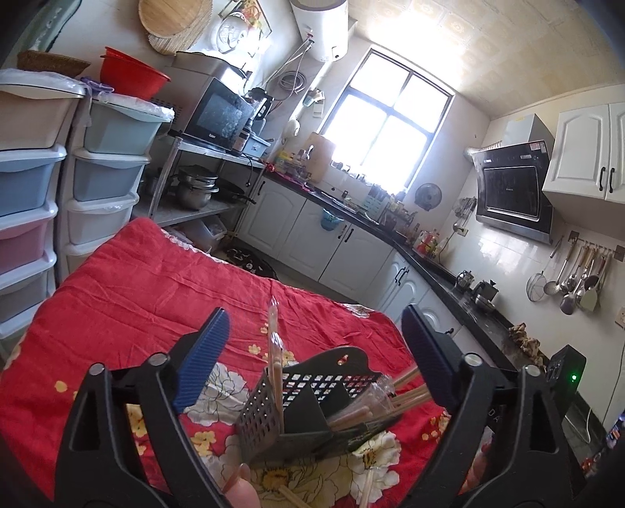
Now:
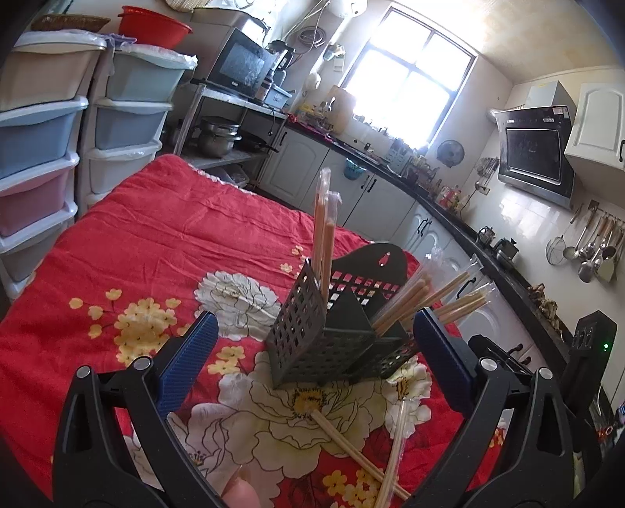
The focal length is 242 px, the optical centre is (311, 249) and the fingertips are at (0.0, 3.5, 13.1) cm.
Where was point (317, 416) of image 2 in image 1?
[283, 490]
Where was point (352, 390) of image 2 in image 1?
[318, 466]
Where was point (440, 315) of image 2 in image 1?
[400, 405]
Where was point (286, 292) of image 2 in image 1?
[253, 378]
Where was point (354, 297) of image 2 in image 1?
[314, 393]
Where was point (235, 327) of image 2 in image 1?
[206, 413]
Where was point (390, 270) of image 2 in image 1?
[350, 367]
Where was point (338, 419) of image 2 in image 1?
[304, 492]
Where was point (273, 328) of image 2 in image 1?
[241, 414]
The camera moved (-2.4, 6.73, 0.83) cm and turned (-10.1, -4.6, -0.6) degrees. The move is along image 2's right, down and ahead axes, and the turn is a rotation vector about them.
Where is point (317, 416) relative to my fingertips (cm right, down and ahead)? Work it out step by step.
In image 1: (283, 490)
Lens distortion: too large to triangulate
Depth: about 20.1 cm
Right of the camera: about 0.5 cm
Down from the camera: about 16.9 cm
From the fingertips = (right, down, depth) - fingertips = (0.5, 16.9, 20.1) - (0.0, 3.5, 13.1) = (0.5, 13.4, 7.0) cm
Is that point where the fingertips would close? no
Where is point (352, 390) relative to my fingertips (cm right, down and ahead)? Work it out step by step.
In image 1: (318, 466)
Lens distortion: too large to triangulate
Depth: about 24.3 cm
Right of the camera: about 4.8 cm
Down from the camera: about 16.4 cm
From the fingertips = (right, down, depth) - fingertips = (4.8, 16.4, 24.3) - (0.0, 3.5, 13.1) = (4.8, 12.9, 11.2) cm
Is that point where the fingertips would close? no
